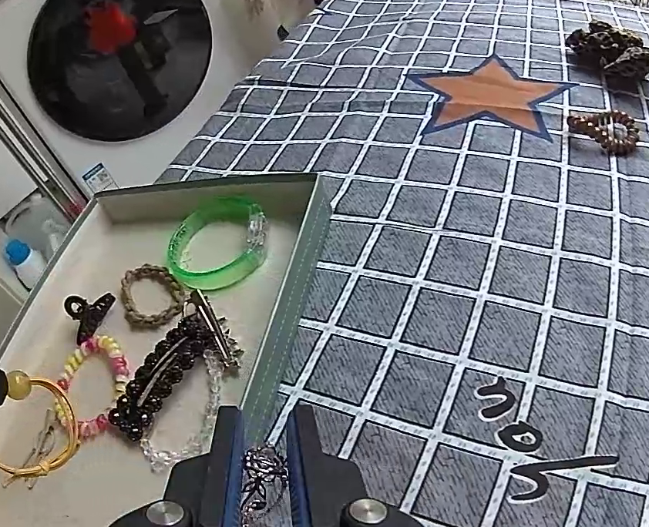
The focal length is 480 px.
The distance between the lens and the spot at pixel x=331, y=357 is 25.9 cm.
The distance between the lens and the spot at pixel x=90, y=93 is 103.4 cm.
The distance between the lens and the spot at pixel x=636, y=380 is 20.4 cm.
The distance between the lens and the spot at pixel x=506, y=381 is 22.6 cm.
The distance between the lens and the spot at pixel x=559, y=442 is 19.8 cm.
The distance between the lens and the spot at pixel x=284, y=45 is 55.5 cm.
